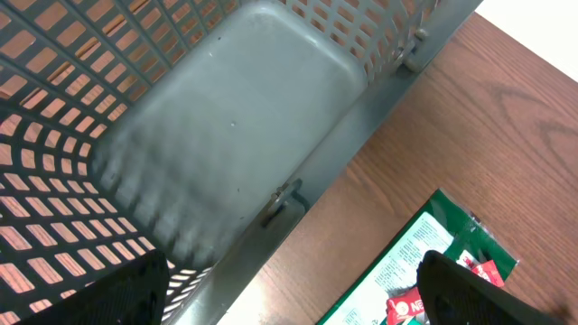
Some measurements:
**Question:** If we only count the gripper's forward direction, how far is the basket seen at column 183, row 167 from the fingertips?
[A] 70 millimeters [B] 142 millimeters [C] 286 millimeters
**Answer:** C

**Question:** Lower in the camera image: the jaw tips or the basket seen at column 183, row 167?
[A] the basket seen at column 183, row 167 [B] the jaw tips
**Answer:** B

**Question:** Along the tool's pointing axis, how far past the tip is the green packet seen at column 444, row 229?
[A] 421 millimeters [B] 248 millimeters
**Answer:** B

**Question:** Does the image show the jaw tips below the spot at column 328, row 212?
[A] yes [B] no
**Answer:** A

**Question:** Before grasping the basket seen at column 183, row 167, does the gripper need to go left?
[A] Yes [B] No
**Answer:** A

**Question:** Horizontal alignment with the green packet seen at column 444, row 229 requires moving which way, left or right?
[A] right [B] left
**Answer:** A

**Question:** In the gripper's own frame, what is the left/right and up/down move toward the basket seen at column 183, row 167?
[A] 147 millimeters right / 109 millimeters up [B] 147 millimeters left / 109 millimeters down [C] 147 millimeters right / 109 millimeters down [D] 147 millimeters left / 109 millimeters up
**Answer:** B

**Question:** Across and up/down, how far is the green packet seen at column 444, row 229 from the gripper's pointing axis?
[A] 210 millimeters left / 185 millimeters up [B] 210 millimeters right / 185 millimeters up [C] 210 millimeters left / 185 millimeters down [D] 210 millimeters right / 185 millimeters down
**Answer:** D

